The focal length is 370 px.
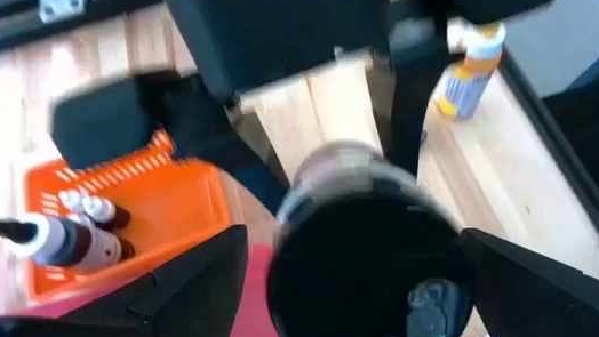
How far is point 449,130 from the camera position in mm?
334

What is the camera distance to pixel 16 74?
0.44 meters

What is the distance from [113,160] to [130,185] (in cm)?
23.7

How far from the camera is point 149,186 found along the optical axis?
0.35 m

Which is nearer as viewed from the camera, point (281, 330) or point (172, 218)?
point (281, 330)

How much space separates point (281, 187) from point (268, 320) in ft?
0.57

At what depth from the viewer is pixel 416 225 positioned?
74 millimetres

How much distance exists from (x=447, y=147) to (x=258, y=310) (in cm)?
21.5

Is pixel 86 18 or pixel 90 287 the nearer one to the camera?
pixel 90 287

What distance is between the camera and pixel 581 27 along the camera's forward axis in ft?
4.19

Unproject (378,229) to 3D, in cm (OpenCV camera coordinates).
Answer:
(1.6, 1.2, 7.4)

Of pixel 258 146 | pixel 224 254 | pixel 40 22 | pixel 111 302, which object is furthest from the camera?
pixel 40 22

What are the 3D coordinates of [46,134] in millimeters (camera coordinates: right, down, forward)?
(-263, -36, 399)

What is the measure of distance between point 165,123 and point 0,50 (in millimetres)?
449

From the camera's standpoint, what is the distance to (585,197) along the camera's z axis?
0.956 feet

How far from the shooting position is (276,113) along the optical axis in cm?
36.9

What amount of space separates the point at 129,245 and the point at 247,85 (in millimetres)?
290

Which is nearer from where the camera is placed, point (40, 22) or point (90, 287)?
point (90, 287)

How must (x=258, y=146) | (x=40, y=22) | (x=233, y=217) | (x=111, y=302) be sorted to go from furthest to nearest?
(x=40, y=22) → (x=233, y=217) → (x=258, y=146) → (x=111, y=302)

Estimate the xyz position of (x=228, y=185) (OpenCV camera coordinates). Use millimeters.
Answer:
(-65, 16, 345)

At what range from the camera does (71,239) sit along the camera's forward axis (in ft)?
0.85

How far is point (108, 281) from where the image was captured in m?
0.27

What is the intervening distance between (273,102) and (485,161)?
0.679 ft
